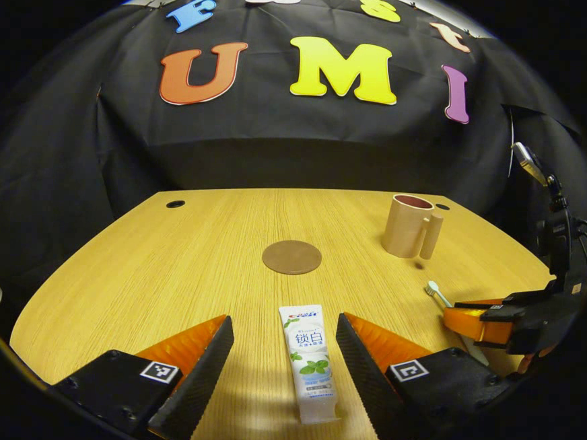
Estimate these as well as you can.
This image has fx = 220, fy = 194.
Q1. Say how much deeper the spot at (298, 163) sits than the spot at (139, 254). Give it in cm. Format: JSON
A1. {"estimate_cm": 33.7}

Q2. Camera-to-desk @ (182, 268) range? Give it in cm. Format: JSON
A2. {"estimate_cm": 26.9}

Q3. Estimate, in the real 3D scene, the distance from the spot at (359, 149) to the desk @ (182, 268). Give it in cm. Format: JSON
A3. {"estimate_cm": 60.5}

